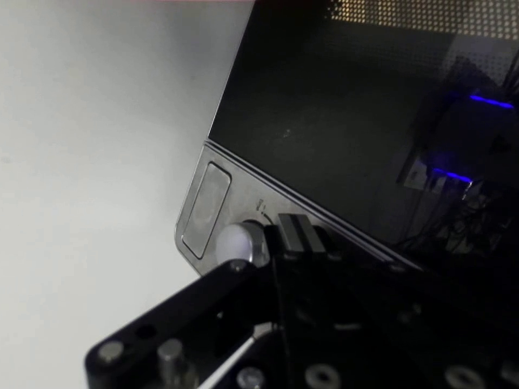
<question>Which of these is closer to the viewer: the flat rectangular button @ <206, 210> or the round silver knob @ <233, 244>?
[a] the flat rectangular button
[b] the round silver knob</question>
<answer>b</answer>
